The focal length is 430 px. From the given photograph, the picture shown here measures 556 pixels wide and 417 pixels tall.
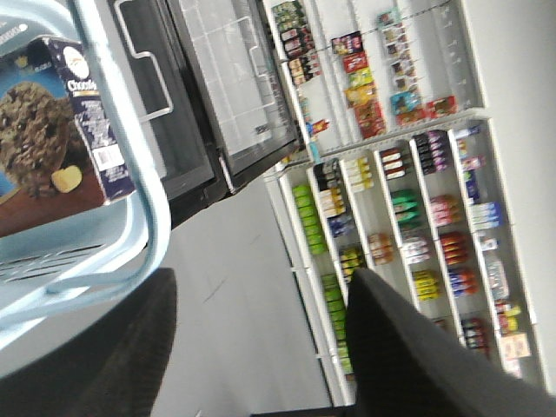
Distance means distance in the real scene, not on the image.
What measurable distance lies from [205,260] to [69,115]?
2.261 meters

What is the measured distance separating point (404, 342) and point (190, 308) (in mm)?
2253

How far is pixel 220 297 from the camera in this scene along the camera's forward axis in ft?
8.370

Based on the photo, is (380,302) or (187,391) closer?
(380,302)

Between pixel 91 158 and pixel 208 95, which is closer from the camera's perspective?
pixel 91 158

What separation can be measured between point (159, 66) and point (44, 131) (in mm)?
576

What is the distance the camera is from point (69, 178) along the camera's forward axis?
0.996 ft

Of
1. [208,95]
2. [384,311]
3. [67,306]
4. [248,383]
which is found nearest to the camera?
[384,311]

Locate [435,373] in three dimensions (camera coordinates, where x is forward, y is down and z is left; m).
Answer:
(0.073, 0.031, -0.028)

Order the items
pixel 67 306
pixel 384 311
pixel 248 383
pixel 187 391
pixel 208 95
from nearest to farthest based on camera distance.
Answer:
pixel 384 311 → pixel 67 306 → pixel 208 95 → pixel 187 391 → pixel 248 383

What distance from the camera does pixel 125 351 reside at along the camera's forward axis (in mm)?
75

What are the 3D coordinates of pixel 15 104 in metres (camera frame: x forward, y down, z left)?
(0.303, -0.059, 0.177)

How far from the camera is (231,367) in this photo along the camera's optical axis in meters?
2.476

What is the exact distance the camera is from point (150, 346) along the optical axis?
9.3cm

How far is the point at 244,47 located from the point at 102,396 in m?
1.436

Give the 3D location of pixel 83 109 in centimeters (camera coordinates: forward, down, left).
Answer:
(30.1, -5.5, 12.8)

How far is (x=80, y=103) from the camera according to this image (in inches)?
11.77

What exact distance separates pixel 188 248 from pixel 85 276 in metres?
2.110

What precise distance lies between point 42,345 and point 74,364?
152.8 cm

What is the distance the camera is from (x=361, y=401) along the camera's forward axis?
108 millimetres

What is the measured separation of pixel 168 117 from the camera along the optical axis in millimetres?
821

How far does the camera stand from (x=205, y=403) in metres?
2.138
